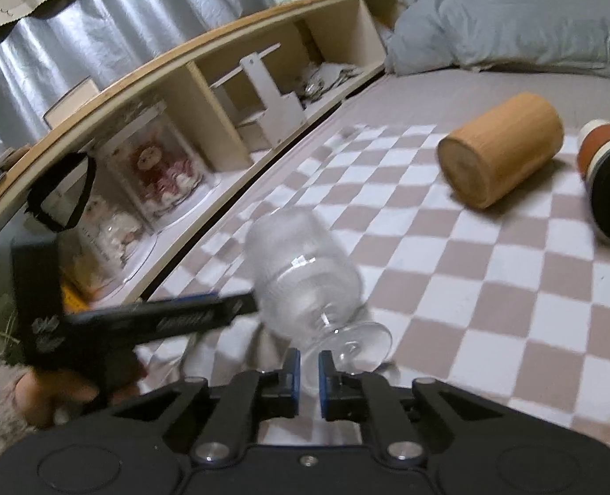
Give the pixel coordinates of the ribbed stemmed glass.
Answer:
(304, 273)

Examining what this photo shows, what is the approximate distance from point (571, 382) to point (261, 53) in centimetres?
73.5

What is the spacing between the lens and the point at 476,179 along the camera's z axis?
0.790 feet

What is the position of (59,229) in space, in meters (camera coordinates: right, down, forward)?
(-0.405, -0.039, 0.432)

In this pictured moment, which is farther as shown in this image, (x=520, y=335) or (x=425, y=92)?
(x=425, y=92)

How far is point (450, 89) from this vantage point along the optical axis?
2.199 ft

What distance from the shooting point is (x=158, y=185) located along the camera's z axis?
612 mm

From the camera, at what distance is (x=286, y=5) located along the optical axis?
63.3cm

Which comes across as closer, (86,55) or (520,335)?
(520,335)

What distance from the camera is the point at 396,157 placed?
1.237 ft

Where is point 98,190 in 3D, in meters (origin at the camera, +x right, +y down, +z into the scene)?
(-0.395, -0.117, 0.535)

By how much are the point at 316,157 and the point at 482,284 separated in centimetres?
39.8

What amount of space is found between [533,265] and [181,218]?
58.5 cm

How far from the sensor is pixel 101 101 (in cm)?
40.5

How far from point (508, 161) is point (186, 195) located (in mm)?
567

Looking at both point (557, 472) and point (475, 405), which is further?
point (475, 405)

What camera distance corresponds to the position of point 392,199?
12.70 inches

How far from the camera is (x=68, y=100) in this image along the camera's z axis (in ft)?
1.290
